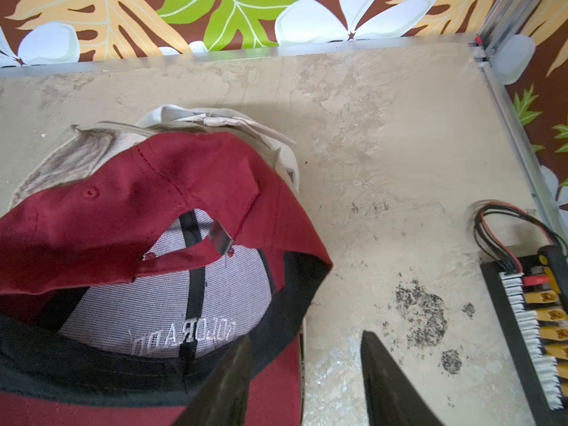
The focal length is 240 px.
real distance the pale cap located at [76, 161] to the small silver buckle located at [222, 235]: 0.11 m
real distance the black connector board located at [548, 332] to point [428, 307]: 0.10 m
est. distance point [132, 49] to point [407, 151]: 0.42 m
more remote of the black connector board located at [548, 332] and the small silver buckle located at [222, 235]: The black connector board
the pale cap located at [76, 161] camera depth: 0.17 m
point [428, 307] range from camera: 0.22 m
